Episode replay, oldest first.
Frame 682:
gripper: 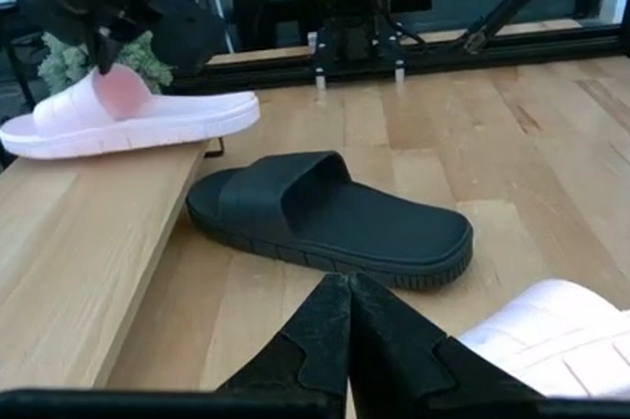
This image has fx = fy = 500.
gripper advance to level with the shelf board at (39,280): 0.21 meters.
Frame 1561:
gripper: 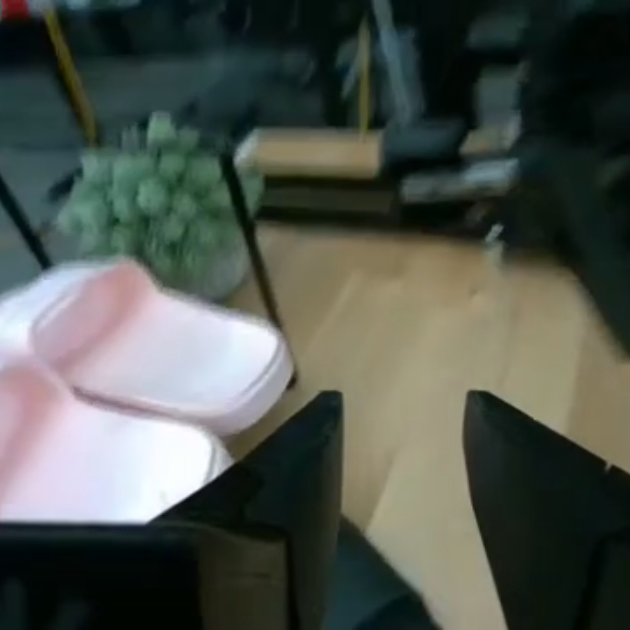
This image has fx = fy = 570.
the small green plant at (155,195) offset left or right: 0.14 meters to the left.
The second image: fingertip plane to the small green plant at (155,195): 0.30 meters.
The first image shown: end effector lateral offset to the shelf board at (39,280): 0.19 meters to the left.
